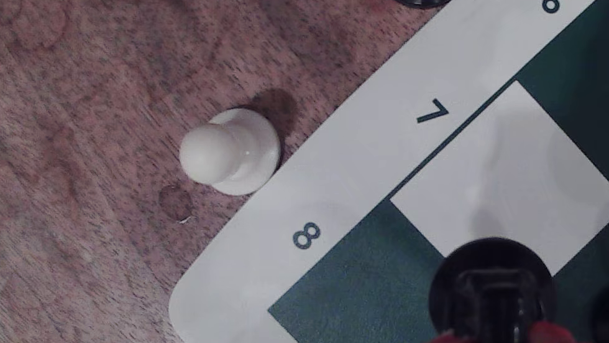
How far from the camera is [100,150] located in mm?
175

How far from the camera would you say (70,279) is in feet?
0.59

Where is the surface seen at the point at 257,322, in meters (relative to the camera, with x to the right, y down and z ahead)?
(-0.011, 0.034, 0.170)

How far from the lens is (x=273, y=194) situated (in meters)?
0.17

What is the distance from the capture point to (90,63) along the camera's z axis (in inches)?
6.90

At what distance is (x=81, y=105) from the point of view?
176 mm

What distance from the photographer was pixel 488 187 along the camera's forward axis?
0.16 meters

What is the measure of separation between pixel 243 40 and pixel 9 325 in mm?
98

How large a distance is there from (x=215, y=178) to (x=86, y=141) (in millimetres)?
50

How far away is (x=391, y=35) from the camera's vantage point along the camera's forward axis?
0.16m

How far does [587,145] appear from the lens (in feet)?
0.51

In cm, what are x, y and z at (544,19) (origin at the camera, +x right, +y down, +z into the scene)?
(5.1, -3.3, 15.7)

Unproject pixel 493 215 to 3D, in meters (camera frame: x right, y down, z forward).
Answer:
(0.040, 0.009, 0.160)

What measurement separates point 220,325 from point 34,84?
0.08m

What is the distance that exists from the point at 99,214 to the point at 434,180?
0.08 m

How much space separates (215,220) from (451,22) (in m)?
0.07

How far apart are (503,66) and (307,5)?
0.04 m

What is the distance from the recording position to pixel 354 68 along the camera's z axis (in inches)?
6.50
